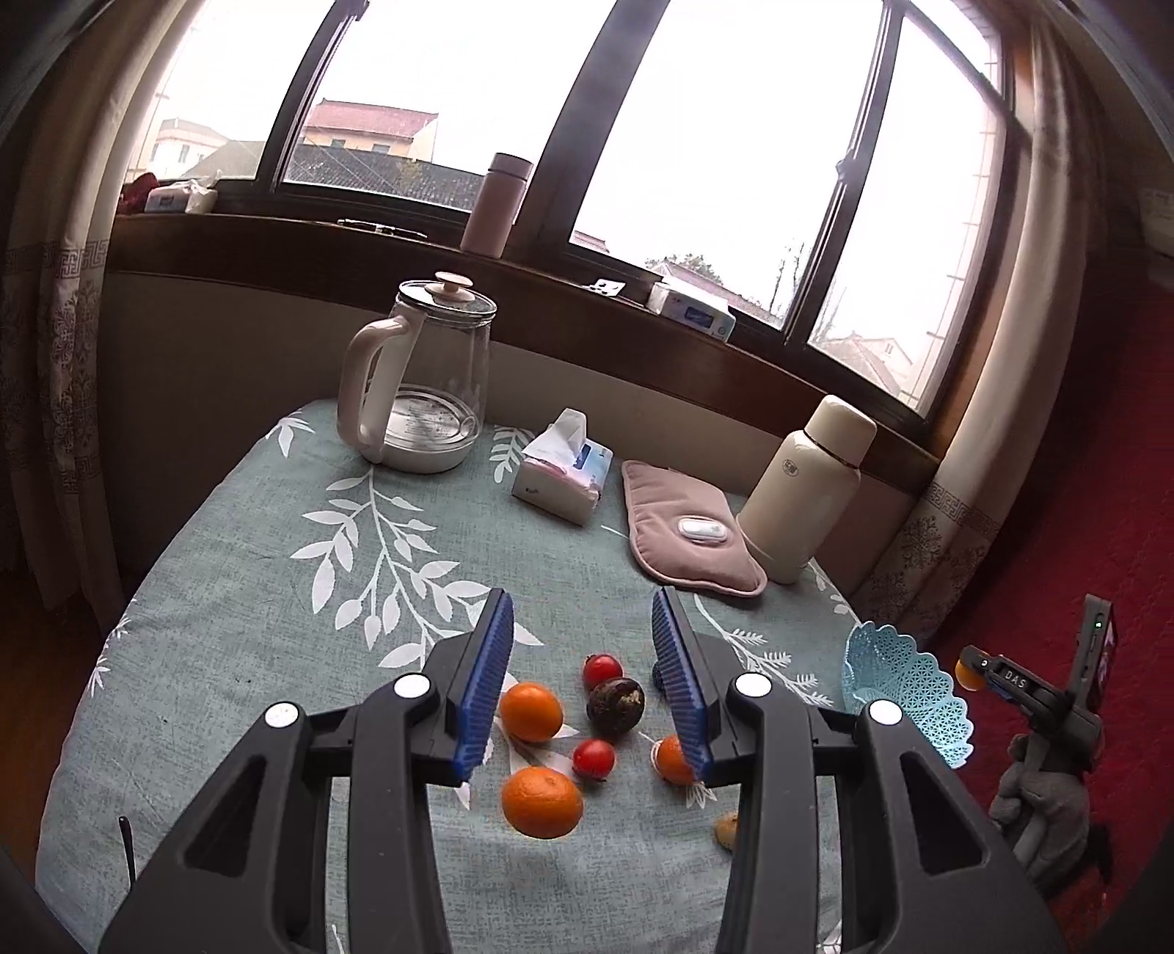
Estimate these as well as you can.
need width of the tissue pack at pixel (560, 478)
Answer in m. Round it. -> approx. 0.10 m
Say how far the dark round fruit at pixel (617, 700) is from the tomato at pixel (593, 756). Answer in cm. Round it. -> approx. 5 cm
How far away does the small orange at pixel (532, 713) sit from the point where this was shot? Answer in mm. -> approx. 252 mm
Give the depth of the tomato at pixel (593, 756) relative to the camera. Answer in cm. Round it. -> approx. 25 cm
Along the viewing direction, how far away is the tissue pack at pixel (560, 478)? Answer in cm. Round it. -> approx. 48 cm
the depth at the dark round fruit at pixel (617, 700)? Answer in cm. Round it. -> approx. 28 cm
